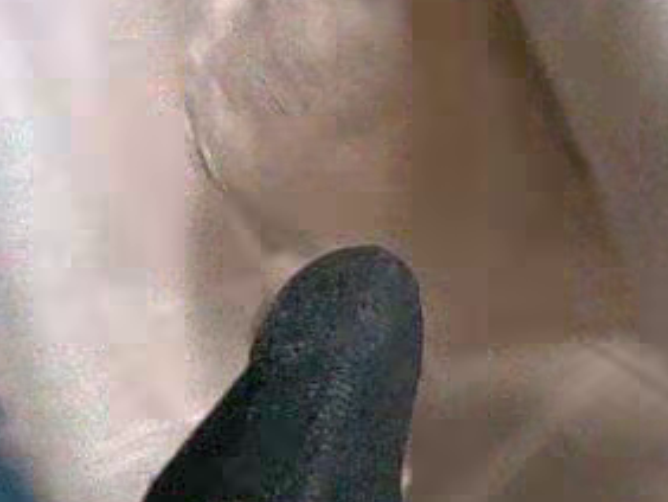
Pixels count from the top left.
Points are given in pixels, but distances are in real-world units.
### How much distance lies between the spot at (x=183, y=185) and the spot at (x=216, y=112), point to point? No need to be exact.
roughly 52 mm

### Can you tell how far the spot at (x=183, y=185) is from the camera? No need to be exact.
570 mm, roughly.

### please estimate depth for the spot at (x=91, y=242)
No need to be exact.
Depth: 581 mm.

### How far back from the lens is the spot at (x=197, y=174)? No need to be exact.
It's about 567 mm away.

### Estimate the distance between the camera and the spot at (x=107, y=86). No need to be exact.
Maybe 530 mm.

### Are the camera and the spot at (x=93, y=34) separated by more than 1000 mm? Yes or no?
no

